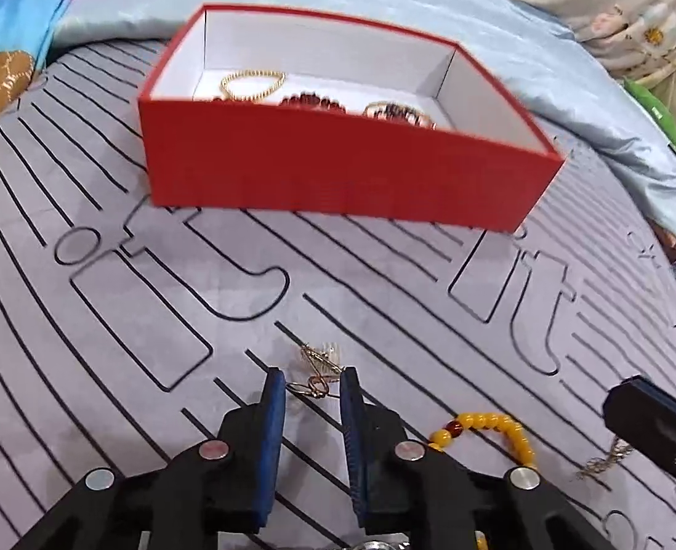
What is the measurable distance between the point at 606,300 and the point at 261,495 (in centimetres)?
26.5

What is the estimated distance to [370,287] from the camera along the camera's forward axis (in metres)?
0.18

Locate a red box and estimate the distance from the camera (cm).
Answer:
[348,175], 18.4 cm

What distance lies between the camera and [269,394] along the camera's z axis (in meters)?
0.10

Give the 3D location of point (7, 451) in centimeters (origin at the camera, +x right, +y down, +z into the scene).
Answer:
(-13.1, 7.2, 9.5)

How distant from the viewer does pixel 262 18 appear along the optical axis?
255mm

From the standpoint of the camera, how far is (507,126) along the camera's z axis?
23.6 centimetres

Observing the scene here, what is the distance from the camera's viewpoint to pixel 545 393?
0.17 meters

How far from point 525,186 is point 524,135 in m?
0.05

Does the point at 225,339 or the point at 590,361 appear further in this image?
the point at 590,361

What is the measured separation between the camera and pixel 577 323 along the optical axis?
0.672 ft

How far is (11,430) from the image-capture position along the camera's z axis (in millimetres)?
101

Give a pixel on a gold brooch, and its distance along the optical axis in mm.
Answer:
[318, 369], 154 mm

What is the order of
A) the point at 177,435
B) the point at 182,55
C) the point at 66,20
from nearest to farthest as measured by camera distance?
1. the point at 177,435
2. the point at 182,55
3. the point at 66,20

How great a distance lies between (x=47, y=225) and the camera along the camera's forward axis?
6.22 inches

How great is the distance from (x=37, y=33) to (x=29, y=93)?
0.10 meters

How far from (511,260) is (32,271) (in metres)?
0.27

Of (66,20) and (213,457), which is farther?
(66,20)

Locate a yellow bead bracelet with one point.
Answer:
[489,429]

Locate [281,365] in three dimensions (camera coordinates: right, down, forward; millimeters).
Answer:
(-23, 37, 152)
